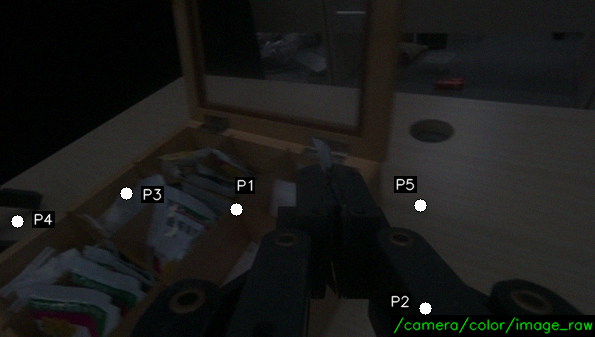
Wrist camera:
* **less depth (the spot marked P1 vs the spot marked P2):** the spot marked P2
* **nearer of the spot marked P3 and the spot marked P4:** the spot marked P3
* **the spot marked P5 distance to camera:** 28.6 cm
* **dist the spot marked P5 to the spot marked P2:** 25.3 cm
